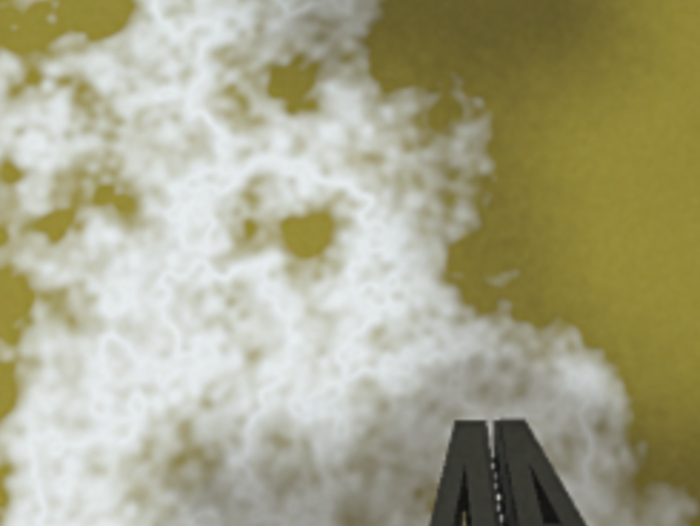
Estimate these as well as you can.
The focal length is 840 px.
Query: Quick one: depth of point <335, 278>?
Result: 15.4 cm
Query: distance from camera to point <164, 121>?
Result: 16.0 cm
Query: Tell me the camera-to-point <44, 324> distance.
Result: 15.5 cm
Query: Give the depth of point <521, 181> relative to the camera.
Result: 15.6 cm
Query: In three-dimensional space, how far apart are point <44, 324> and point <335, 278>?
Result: 5.1 cm
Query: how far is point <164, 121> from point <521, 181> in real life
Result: 6.8 cm
